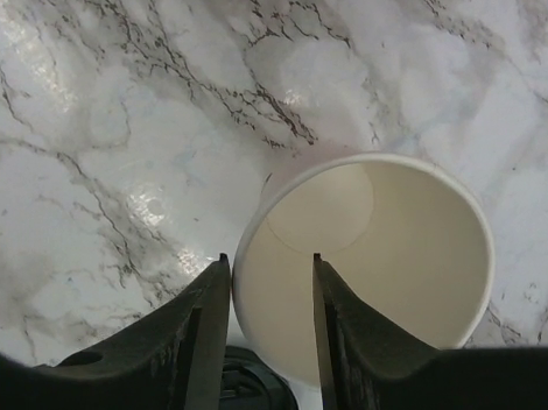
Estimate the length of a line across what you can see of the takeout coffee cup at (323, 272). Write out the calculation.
True size ≈ 8.9 cm
Opposite edges: (234, 297), (489, 228)
Size in the image = sqrt((489 - 234)^2 + (297 - 228)^2) = 264 px
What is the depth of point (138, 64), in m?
0.229
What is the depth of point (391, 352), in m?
0.077
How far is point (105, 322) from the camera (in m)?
0.266
